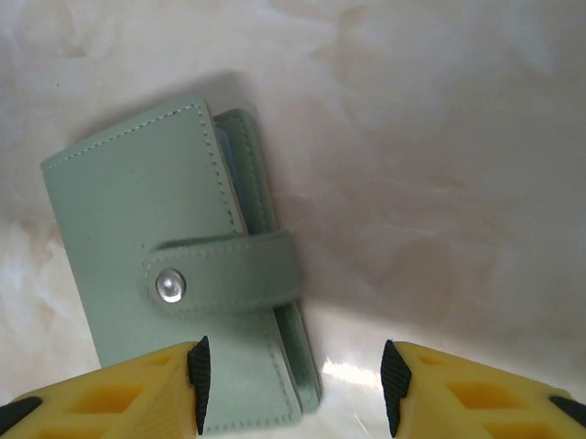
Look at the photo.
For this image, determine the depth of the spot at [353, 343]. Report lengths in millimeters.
117 mm
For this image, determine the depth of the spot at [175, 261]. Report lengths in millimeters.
113 mm
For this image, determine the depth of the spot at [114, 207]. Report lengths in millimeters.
119 mm
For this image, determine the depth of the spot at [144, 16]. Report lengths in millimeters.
123 mm
